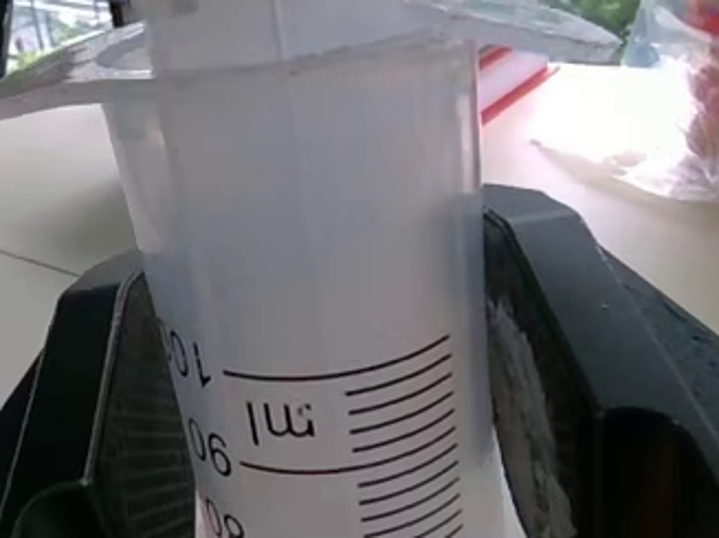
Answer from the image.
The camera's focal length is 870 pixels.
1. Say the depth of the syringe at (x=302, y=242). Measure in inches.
3.0
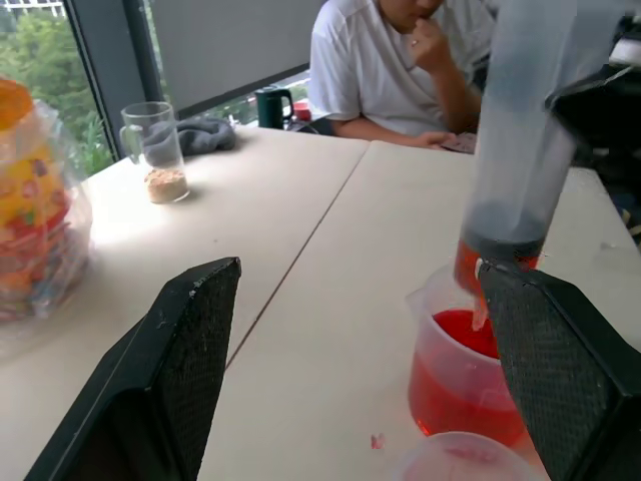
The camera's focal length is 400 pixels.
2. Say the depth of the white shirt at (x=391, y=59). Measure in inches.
36.1
